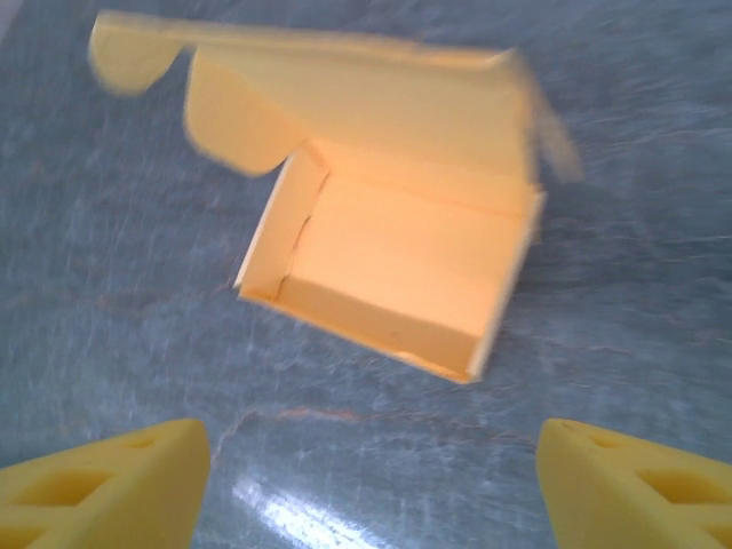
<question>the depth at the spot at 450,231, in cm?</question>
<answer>28.0 cm</answer>
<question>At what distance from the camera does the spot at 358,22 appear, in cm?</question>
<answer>35.0 cm</answer>
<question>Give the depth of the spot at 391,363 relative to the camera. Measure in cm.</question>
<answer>27.2 cm</answer>
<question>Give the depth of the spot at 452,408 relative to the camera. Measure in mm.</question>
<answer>254 mm</answer>
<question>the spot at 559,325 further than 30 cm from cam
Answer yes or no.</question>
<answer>no</answer>
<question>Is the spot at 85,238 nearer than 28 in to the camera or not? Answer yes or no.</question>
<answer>yes</answer>
